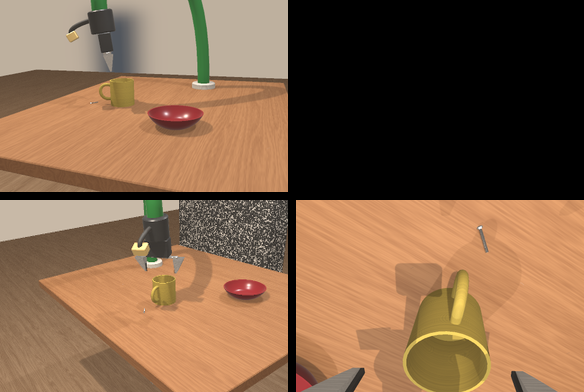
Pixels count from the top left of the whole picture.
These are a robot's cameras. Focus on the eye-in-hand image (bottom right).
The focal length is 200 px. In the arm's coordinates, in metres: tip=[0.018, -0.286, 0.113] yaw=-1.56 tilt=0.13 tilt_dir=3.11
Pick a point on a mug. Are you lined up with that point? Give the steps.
Mug: at (448, 352)
Where the gripper would land: (446, 292)
Error right in the image ≈ 0.002 m
Error up in the image ≈ -0.068 m
Image right, in the arm's axes = (cos(yaw), sin(yaw)) = (cos(-1.56), sin(-1.56)) = (0.011, -1.000)
Image up, in the arm's axes = (-sin(yaw), cos(yaw)) = (1.000, 0.011)
Move = error right × image right + error up × image up = 0.002 × (0.011, -1.000) + (-0.068) × (1.000, 0.011) = (-0.068, -0.003) m
Goal = tip + move = (0.018, -0.286) + (-0.068, -0.003) = (-0.050, -0.289) m
Distance to move = √((-0.068)² + (-0.003)²) = 0.068 m
Lined up (within 0.02 m)? 0.068 ≥ 0.02, so no
